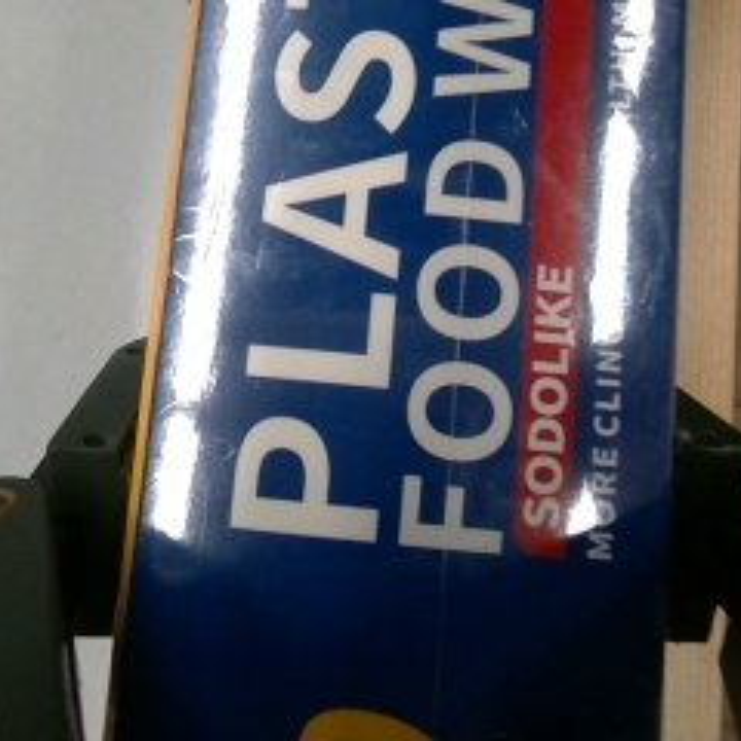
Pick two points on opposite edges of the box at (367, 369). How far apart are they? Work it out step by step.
Real size ≈ 5.5 cm
Edges: (153, 363), (672, 378)
Apparent size = √((672 − 153)² + (378 − 363)²) = 519 px
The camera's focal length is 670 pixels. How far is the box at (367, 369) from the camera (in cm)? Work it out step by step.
Depth = focal length × real size / apparent size = 670 × 5.5 / 519 = 7.1 cm
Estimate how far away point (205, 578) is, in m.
0.07
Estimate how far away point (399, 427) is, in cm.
7.0
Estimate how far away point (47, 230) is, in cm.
15.5
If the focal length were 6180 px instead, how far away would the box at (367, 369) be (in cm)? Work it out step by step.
Depth = focal length × real size / apparent size = 6180 × 5.5 / 519 = 65.5 cm
